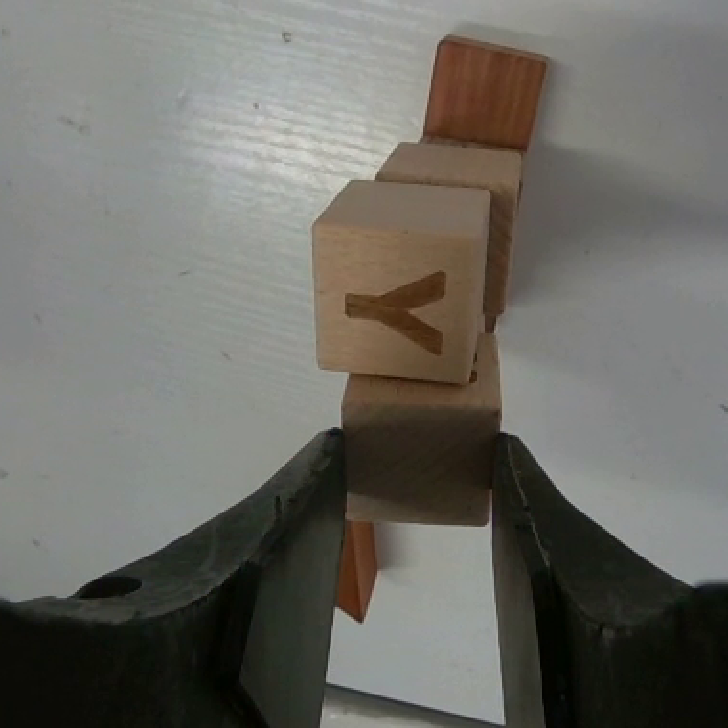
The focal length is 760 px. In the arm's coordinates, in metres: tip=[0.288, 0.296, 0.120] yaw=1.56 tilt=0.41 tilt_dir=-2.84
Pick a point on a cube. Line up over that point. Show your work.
Cube: pixel (399, 250)
Spot straight below the gripper: (419, 453)
Gap right in the picture ≈ -0.003 m
Gap up in the picture ≈ 0.041 m
Picture right, in the arm's axes = (cos(yaw), sin(yaw)) = (cos(1.56), sin(1.56)) = (0.011, 1.000)
Picture up, in the arm's axes = (-sin(yaw), cos(yaw)) = (-1.000, 0.011)
Move = gap right * picture right + gap up * picture up = -0.003 * (0.011, 1.000) + 0.041 * (-1.000, 0.011) = (-0.041, -0.003) m
Target = tip + move = (0.288, 0.296) + (-0.041, -0.003) = (0.247, 0.293) m
Length of the move = sqrt((-0.041)^2 + (-0.003)^2) = 0.041 m
Lined up to begin with (within 0.02 m)? 0.041 >= 0.02, so no
